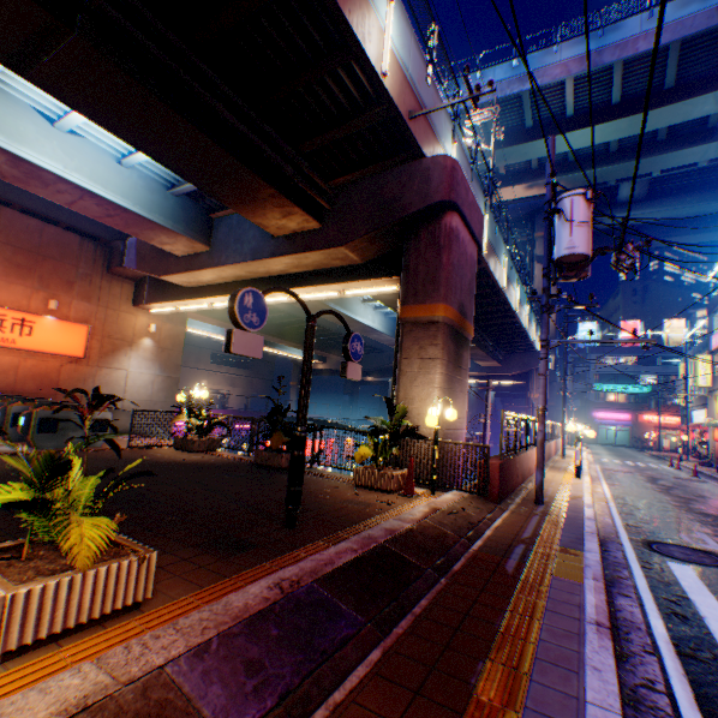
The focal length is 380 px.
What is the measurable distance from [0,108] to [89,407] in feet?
37.3

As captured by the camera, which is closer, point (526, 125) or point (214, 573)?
point (214, 573)

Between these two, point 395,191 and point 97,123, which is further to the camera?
point 395,191

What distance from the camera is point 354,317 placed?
25079 millimetres

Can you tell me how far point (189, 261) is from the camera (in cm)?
1600

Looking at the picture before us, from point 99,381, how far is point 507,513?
19.3 m

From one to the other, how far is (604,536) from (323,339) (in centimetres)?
3493

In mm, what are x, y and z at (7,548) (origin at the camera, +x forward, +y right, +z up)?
(3110, -2886, -1559)

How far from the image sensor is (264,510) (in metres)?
6.31

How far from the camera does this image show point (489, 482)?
9044 mm

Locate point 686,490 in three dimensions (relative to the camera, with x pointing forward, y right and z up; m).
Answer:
(16.13, 13.83, -5.58)

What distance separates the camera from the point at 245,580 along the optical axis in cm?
378

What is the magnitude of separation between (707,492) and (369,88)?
19.9m

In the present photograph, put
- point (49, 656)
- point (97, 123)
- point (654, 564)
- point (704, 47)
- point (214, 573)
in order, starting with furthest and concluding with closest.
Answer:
point (704, 47)
point (97, 123)
point (654, 564)
point (214, 573)
point (49, 656)

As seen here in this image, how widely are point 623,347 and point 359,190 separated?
66173 millimetres

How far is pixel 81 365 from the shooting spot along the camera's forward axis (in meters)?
18.2

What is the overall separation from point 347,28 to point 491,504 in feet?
34.0

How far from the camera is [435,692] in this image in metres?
2.71

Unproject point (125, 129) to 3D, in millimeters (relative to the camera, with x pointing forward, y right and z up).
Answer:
(8845, -5297, 5203)

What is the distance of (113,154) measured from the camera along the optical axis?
40.2ft

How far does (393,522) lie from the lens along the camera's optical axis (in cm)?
604

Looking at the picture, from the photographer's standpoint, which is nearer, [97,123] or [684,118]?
[97,123]

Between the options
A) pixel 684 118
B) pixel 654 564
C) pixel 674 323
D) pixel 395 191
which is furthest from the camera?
pixel 674 323
